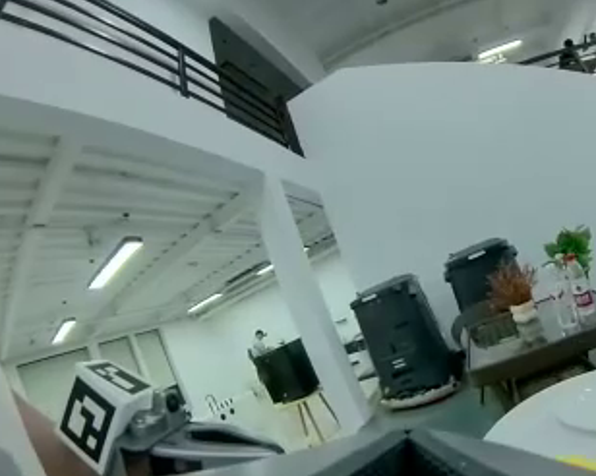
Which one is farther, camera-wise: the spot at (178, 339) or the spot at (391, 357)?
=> the spot at (178, 339)
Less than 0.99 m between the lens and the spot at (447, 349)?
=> no
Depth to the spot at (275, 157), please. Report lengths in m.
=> roughly 3.12 m
